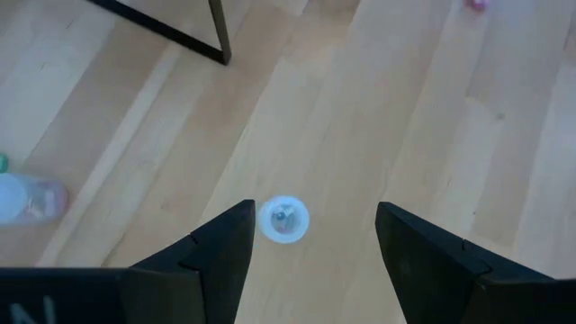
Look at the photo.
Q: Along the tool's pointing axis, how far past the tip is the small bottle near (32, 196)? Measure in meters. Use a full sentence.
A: Along where the gripper points, the separation between its tips and the small bottle near (32, 196) is 0.078 meters.
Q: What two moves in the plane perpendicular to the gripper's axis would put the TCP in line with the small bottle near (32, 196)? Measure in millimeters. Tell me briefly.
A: Move 184 millimeters left and 31 millimeters down.
